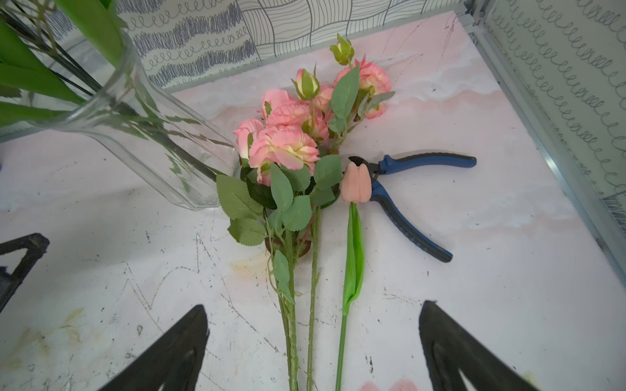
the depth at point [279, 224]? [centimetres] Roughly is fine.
23 cm
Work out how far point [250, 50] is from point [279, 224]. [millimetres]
334 mm
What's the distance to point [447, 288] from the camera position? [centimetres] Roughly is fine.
23 cm
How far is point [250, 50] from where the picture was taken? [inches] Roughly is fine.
16 in
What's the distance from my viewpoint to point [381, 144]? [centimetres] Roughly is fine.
30 cm
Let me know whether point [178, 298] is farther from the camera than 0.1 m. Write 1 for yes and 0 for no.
1
